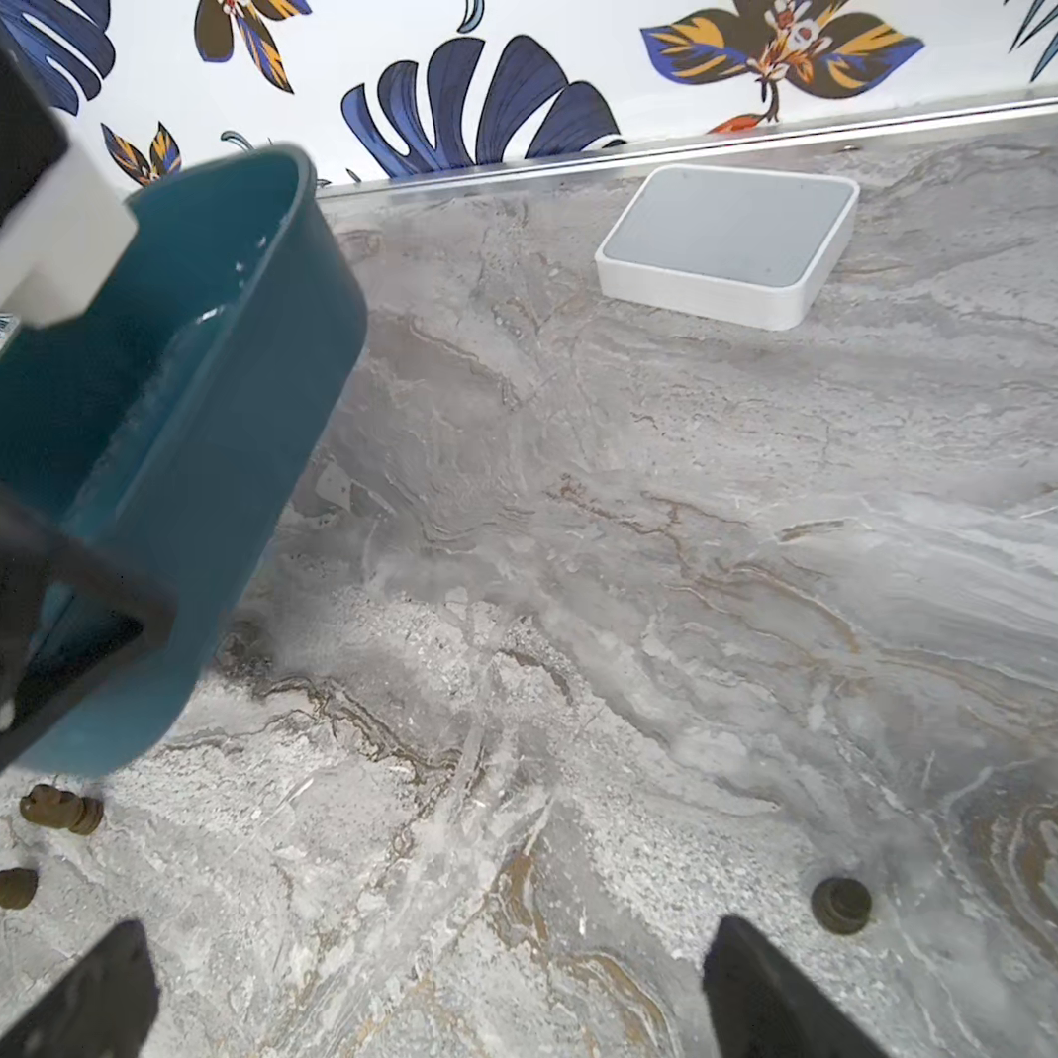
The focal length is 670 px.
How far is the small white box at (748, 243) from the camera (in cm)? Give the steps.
Physical size ≈ 10.7 cm
Edges: (619, 220), (836, 259)
Apparent size = √((836 − 619)² + (259 − 220)²) = 220 px
Depth = focal length × physical size ÷ apparent size = 670 × 10.7 ÷ 220 = 32.6 cm
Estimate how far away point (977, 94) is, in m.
0.348
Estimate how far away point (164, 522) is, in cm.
19.5
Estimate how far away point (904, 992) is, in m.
0.195
